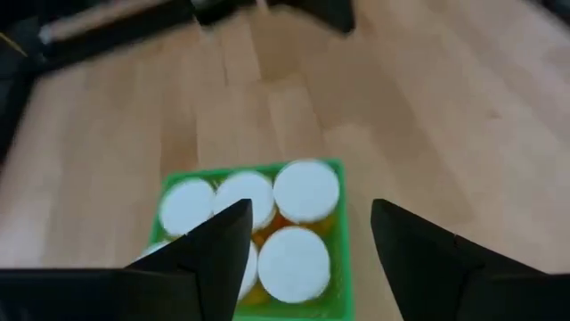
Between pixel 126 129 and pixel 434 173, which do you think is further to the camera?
pixel 126 129

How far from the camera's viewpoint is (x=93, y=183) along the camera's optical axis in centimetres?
33.9

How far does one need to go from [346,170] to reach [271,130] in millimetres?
95

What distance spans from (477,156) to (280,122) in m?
0.19

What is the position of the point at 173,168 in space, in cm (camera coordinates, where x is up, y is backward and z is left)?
(-0.6, -32.0, 12.7)

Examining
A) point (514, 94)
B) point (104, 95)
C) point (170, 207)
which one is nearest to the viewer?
point (170, 207)

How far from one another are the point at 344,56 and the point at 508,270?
12.74 inches

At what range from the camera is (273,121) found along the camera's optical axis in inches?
12.57

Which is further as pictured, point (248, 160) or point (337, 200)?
point (248, 160)

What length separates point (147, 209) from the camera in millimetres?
301

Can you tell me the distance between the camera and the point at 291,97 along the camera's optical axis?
0.33 meters

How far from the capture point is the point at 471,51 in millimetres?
302

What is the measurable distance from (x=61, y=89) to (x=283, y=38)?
0.38m

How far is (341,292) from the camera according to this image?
17.1 cm

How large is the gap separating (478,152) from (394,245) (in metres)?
0.21

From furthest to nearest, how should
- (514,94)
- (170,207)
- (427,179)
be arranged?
(514,94), (427,179), (170,207)

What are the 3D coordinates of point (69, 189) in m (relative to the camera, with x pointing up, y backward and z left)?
(-0.031, -0.344, 0.264)

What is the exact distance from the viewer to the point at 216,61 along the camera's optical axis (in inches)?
15.75

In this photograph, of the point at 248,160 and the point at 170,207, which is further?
the point at 248,160

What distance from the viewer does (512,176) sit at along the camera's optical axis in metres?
0.23

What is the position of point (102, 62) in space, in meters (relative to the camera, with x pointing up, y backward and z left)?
(0.167, -0.474, 0.307)

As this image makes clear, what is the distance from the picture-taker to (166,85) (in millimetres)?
400

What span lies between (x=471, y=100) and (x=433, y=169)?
86mm
